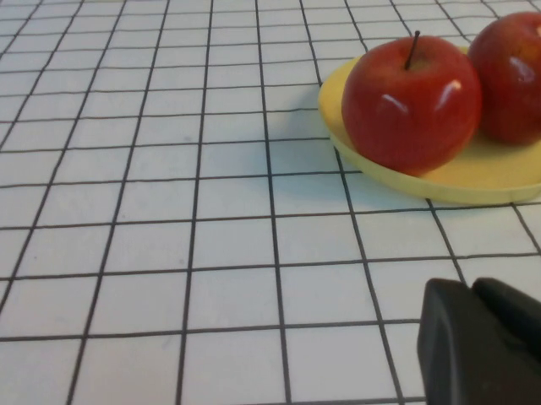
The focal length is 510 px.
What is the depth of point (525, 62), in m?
0.305
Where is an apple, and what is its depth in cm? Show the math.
Location: (412, 96)
Endpoints: (384, 44), (441, 164)
Apparent size = sqrt((441 - 384)^2 + (164 - 44)^2) = 133 px
Physical size: about 8.0 cm
Depth = focal length * physical size / apparent size = 510 * 8.0 / 133 = 30.7 cm
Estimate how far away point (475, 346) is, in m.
0.082
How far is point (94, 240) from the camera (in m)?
0.303
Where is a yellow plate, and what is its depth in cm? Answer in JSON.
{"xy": [491, 172], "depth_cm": 33.0}
